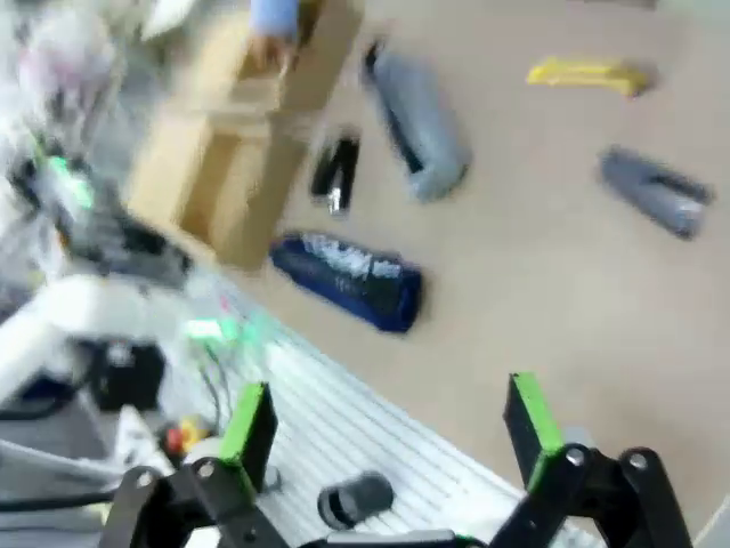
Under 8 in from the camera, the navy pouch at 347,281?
no

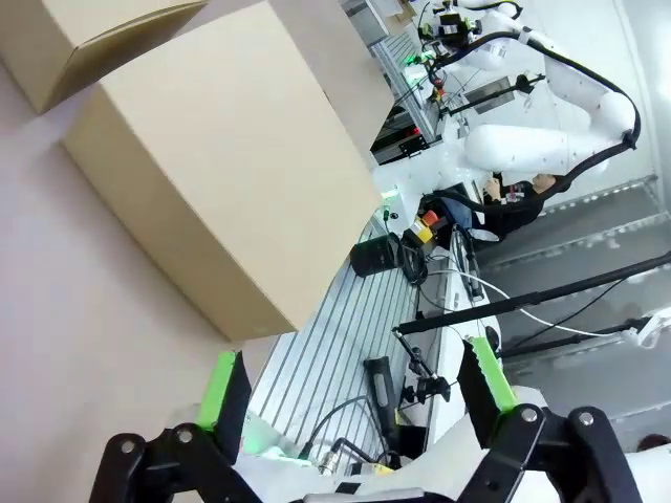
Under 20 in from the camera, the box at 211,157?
yes

